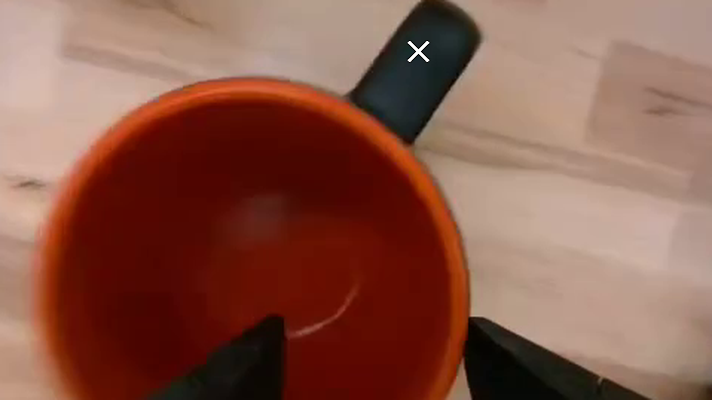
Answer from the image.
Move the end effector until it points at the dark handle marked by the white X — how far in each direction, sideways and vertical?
Right: 1.4 cm, up: 6.2 cm
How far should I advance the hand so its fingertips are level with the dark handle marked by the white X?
Approximately 5.5 cm
